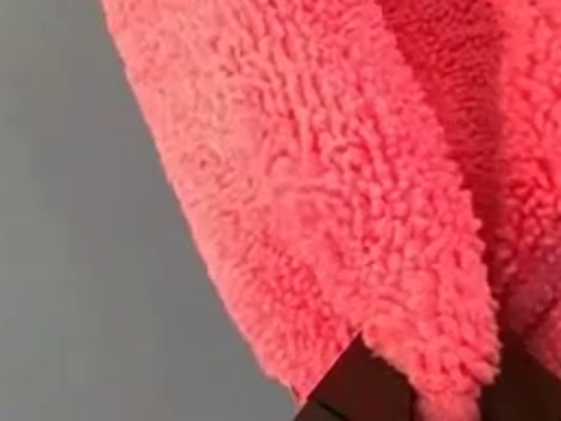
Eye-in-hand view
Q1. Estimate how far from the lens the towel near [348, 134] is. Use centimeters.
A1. 9.8 centimeters.

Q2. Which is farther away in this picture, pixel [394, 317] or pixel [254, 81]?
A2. Pixel [254, 81].

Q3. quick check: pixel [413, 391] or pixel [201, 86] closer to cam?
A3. Pixel [413, 391].

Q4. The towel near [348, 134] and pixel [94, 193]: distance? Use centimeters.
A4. 8.8 centimeters.

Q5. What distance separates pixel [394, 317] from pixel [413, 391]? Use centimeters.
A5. 1.1 centimeters.

